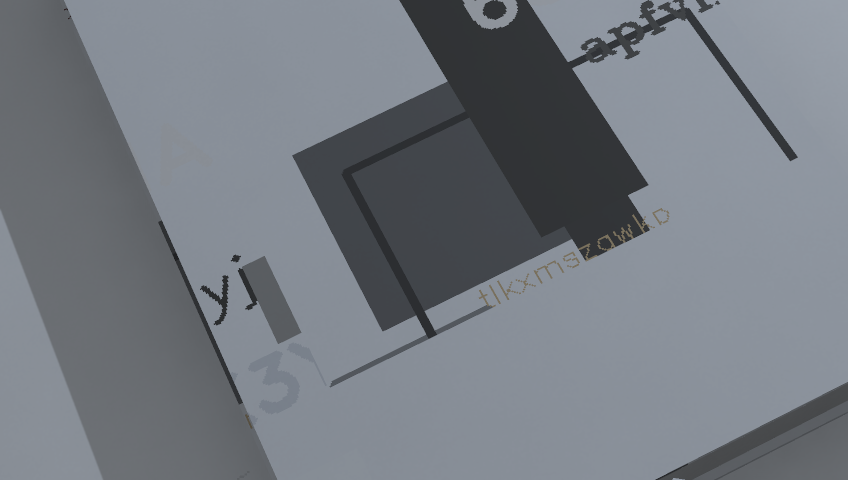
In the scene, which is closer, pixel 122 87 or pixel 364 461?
pixel 364 461

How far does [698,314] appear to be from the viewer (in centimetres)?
30.9

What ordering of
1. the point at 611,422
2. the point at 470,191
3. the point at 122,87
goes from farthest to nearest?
the point at 122,87 > the point at 470,191 > the point at 611,422

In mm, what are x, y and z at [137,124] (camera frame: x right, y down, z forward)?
(-64, -26, 351)

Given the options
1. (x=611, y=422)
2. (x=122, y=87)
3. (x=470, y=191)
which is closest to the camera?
(x=611, y=422)

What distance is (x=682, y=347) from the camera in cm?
30.6

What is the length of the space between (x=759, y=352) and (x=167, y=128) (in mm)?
139

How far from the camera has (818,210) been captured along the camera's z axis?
31.6 cm

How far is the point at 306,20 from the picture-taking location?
14.11 inches

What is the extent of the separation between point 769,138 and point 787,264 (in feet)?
0.10

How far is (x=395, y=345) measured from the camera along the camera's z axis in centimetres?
31.5

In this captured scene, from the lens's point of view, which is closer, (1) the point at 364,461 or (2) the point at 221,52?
(1) the point at 364,461

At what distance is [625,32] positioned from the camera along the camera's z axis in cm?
34.4

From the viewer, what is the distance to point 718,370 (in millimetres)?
302

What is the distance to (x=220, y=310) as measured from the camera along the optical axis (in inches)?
12.79

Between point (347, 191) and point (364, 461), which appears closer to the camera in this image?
point (364, 461)

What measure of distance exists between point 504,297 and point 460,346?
0.045ft

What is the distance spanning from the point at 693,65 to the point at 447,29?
5.6 centimetres

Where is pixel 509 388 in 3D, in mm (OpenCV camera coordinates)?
(17, 29, 307)

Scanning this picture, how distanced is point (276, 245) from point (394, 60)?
52 mm

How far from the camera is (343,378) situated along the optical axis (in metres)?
0.31

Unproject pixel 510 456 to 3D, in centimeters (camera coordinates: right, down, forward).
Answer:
(1.7, 4.2, 30.0)

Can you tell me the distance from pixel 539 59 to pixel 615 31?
1.8 cm
